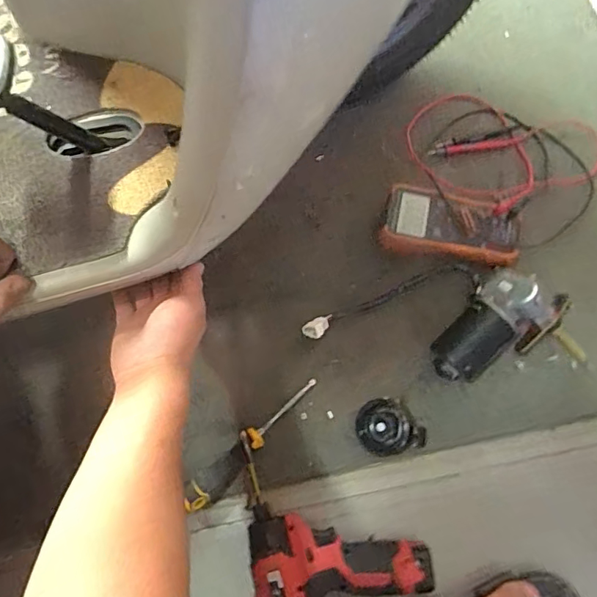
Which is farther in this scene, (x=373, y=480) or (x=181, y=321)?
(x=373, y=480)

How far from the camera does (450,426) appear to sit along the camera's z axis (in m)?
0.606

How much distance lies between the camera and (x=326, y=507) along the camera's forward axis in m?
0.590

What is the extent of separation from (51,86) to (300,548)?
1.833 feet

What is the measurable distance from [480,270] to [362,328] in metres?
0.170

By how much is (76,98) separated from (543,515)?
0.689 meters

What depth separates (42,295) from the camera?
0.439 meters

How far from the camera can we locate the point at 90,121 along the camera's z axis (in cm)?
48.4

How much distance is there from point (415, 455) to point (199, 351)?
30.2 centimetres

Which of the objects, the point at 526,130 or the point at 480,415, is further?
the point at 526,130

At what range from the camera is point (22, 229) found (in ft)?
1.451

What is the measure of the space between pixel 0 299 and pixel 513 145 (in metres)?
0.682

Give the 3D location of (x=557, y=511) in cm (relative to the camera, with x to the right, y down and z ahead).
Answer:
(29.4, 24.2, 57.7)

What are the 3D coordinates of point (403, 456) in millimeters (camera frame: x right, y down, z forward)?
(125, 189, 601)

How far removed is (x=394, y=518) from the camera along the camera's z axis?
1.908 feet

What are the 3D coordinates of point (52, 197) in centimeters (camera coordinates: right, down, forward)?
(-23.2, -9.5, 45.1)

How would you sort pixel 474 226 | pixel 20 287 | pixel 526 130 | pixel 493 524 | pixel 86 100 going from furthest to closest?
pixel 526 130 > pixel 474 226 > pixel 493 524 > pixel 86 100 > pixel 20 287

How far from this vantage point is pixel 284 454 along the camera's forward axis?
0.601m

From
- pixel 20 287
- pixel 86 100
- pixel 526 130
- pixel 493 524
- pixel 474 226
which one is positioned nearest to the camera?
pixel 20 287

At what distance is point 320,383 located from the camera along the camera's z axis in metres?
0.630

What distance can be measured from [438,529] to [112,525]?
1.304 ft

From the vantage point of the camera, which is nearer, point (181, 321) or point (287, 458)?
point (181, 321)

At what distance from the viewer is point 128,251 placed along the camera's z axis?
1.425 ft
